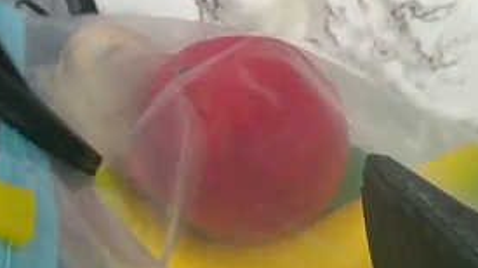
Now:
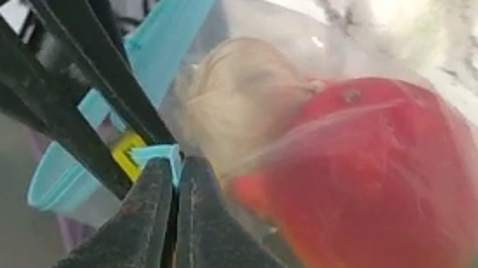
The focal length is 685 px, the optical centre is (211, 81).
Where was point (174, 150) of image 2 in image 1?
moved
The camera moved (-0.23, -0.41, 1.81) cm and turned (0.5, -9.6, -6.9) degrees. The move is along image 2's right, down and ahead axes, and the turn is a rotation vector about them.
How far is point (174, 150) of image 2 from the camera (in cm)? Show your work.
Same point in image 1: it moved, so can't triangulate
Depth by eye ≈ 15.6 cm
